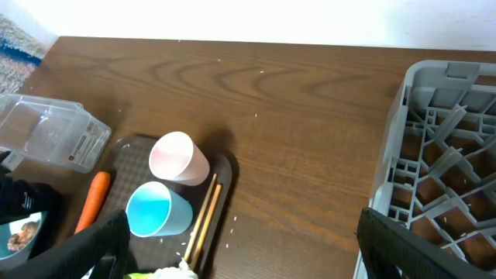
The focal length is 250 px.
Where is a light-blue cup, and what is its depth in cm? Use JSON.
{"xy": [159, 211], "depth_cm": 40.5}
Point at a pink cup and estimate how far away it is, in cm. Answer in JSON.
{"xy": [178, 163], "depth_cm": 40.8}
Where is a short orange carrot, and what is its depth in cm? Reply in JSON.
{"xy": [101, 183], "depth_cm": 48.7}
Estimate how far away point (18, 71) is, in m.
0.819
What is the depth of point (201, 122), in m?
0.506
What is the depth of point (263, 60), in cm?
52.1
